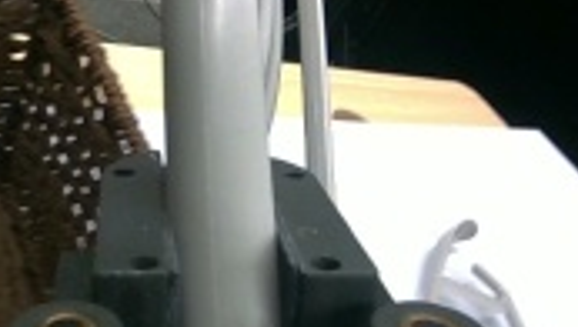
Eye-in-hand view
the spot at column 138, row 25 range from camera	184.1 cm.
the spot at column 28, row 305/the spot at column 506, row 208 farther from lens	The spot at column 506, row 208.
lens-to-spot at column 405, row 178 distance	61.5 cm.
the spot at column 342, row 15 z-depth	164.9 cm.
more distant: the spot at column 542, row 195 or the spot at column 21, row 288	The spot at column 542, row 195.
